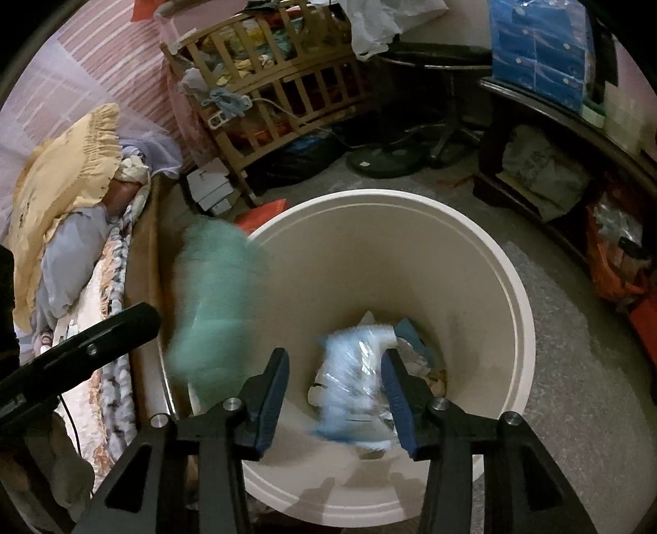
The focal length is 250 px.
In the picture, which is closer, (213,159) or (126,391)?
(126,391)

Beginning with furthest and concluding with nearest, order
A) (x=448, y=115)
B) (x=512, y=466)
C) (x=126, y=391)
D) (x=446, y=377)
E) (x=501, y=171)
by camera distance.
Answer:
1. (x=448, y=115)
2. (x=501, y=171)
3. (x=446, y=377)
4. (x=126, y=391)
5. (x=512, y=466)

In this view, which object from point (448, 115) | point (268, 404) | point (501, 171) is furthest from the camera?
point (448, 115)

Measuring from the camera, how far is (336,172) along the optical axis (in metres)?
1.018

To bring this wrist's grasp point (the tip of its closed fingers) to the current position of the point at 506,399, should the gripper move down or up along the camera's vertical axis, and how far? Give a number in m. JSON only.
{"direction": "down", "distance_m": 0.030}

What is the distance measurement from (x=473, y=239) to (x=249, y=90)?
36.85 inches

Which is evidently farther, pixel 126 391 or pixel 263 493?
pixel 126 391

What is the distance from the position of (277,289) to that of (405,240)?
0.466 ft

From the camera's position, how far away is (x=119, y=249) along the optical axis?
32.9 cm

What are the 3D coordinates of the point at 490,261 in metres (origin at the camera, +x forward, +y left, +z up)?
(0.161, -0.119, 0.022)

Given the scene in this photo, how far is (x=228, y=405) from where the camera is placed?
7.4 cm

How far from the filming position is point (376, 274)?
30.2 centimetres

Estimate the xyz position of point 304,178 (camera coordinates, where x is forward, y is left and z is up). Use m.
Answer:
(1.031, 0.114, 0.494)

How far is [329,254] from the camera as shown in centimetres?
27.0

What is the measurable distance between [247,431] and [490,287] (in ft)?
0.608

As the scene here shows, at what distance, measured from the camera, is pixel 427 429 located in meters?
0.067

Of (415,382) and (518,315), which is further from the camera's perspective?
(518,315)

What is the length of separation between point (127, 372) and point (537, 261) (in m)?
0.915

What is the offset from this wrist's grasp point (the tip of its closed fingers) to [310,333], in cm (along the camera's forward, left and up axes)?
(20.9, 2.9, -2.1)

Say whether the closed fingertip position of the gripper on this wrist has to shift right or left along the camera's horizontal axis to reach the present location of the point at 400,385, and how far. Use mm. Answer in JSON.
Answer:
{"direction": "right", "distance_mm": 26}

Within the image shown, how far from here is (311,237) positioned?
250mm

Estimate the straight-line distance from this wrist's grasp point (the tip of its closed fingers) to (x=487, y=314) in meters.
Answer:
0.138

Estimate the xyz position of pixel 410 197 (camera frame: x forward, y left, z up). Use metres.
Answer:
(0.201, -0.069, 0.081)

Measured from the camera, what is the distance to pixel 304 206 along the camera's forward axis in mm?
230

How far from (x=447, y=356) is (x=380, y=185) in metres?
0.763

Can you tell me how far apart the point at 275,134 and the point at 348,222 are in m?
0.866

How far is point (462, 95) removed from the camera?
2.340 feet
